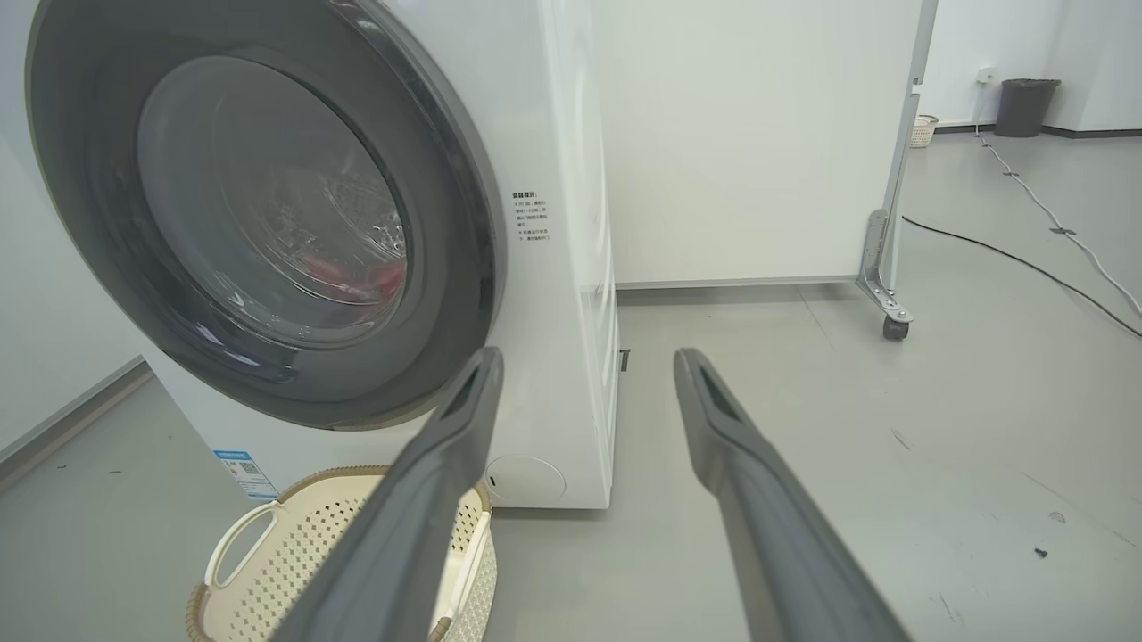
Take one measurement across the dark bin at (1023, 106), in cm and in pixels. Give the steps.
Real size ≈ 20.1 cm
Endpoints: (1000, 103), (1046, 110)
Apparent size = √((1046 - 1000)² + (110 - 103)²) = 47 px
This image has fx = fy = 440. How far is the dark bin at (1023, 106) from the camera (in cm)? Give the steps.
Depth = focal length × real size / apparent size = 440 × 20.1 / 47 = 188.2 cm
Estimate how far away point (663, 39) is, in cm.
74.5
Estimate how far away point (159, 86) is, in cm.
36.4
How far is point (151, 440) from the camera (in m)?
0.846
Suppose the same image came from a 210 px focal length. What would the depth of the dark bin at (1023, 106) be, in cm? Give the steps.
Depth = focal length × real size / apparent size = 210 × 20.1 / 47 = 89.8 cm
